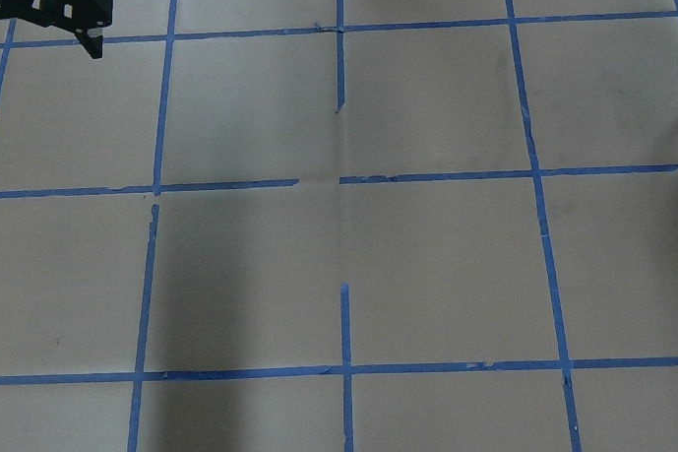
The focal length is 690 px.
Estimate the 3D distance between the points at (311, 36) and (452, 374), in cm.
50.1
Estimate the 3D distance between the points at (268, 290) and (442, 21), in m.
0.46
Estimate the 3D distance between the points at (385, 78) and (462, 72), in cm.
10.7
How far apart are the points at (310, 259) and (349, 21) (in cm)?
36.2
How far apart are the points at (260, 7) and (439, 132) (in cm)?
32.5
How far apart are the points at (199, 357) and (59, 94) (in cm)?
43.0
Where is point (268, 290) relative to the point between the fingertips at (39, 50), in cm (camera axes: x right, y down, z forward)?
15.5, 23.0, 28.7
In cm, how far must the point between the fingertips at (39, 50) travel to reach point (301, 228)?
40.5
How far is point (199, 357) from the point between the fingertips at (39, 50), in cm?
40.6
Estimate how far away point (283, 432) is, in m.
0.76
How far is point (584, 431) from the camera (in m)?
0.75
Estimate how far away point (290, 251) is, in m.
0.85
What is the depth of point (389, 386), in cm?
77.5
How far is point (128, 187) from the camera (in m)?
0.90
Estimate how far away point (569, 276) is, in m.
0.82
